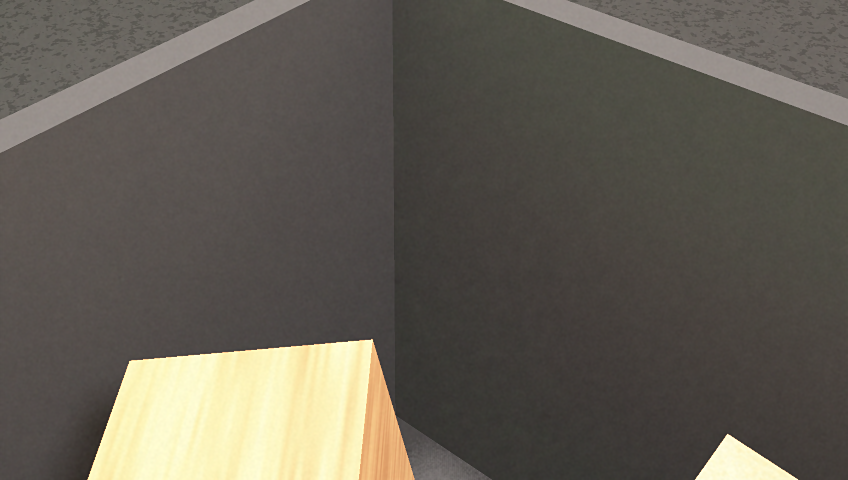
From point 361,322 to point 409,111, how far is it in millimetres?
71

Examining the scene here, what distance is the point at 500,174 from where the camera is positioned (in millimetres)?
226

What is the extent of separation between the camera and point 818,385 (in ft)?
0.646

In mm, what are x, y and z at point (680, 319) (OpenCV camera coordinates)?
(59, 18, 213)

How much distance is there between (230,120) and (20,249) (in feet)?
0.165

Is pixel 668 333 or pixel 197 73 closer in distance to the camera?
pixel 197 73

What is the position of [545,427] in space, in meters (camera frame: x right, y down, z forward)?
(0.035, 0.055, 0.268)

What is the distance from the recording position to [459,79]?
8.61 inches

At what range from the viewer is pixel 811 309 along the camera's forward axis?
18.8 cm

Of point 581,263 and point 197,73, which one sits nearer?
point 197,73

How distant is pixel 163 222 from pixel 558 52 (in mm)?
90

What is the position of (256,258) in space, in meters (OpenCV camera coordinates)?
(-0.040, 0.004, 0.221)

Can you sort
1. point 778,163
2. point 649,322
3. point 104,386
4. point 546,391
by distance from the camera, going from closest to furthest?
point 778,163 < point 104,386 < point 649,322 < point 546,391

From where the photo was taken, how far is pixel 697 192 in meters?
0.191

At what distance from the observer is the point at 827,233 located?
0.177m

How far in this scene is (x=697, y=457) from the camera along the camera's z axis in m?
0.233

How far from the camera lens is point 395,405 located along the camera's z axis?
318mm

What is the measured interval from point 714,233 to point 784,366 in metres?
0.034

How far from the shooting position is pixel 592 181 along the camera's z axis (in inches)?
8.20

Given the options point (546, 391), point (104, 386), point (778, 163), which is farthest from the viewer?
point (546, 391)

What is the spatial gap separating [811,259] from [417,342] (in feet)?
0.446

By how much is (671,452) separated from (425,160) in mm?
99

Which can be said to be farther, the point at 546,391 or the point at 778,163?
the point at 546,391
